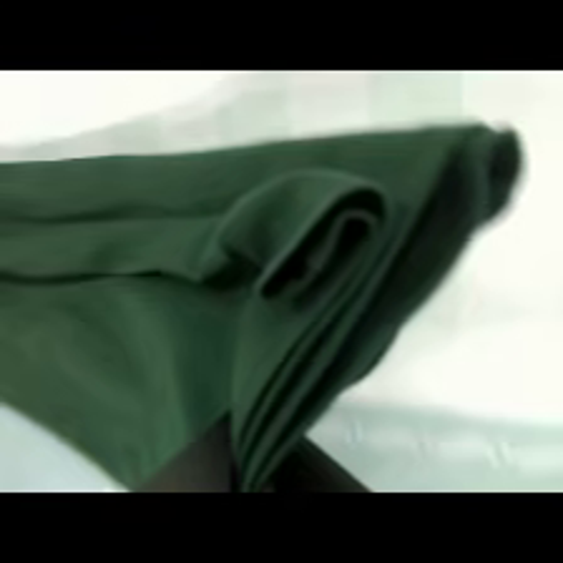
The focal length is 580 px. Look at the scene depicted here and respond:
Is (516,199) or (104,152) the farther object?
(104,152)

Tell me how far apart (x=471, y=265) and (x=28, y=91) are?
29.8cm

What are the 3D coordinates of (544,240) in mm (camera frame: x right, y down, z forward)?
(127, -31, 246)

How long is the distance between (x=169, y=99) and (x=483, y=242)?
0.188 m

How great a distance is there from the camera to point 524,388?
0.261 m

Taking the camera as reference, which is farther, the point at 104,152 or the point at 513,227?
the point at 104,152

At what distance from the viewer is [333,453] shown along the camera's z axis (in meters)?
0.318

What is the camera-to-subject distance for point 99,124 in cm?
35.3

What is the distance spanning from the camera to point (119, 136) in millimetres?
348

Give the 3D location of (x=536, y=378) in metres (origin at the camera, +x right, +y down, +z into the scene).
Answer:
(0.130, 0.029, 0.258)

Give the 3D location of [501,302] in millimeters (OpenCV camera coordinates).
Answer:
(115, -4, 259)

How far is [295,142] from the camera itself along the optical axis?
11.44 inches

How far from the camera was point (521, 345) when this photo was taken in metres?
0.259

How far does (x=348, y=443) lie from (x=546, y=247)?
0.458ft

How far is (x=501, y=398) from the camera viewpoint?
26.7 cm

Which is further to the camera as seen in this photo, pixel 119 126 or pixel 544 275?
pixel 119 126

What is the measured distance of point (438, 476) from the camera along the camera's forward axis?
291mm

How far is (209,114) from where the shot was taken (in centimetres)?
31.5

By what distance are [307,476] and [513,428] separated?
17.0 centimetres
